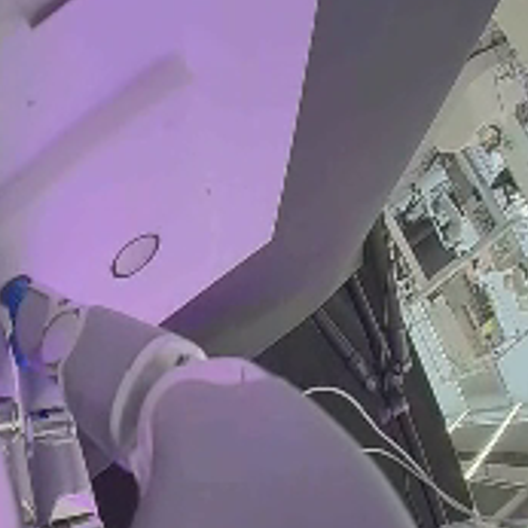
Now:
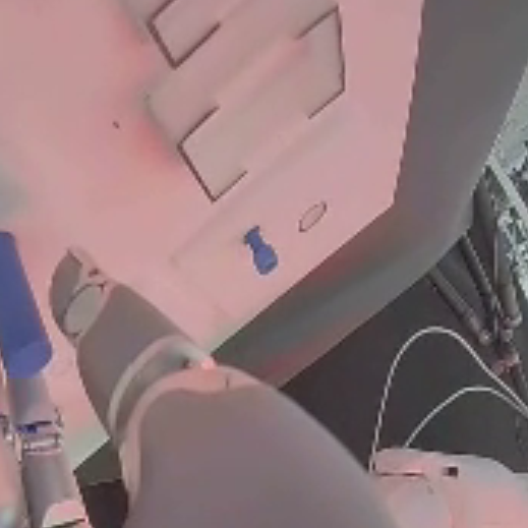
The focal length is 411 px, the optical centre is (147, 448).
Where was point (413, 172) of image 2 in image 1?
[302, 197]
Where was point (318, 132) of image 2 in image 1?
[125, 104]
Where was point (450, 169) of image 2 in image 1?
[344, 208]
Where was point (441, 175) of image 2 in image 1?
[338, 205]
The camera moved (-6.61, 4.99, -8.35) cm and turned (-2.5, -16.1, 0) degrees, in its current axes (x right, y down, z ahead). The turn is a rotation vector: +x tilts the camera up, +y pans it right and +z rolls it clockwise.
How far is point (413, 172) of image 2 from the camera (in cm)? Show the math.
In image 1: (302, 197)
Lens distortion: too large to triangulate
Depth by eye ≈ 26.1 cm
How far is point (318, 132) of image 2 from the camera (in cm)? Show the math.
In image 1: (125, 104)
Lens distortion: too large to triangulate
Depth by eye ≈ 17.3 cm
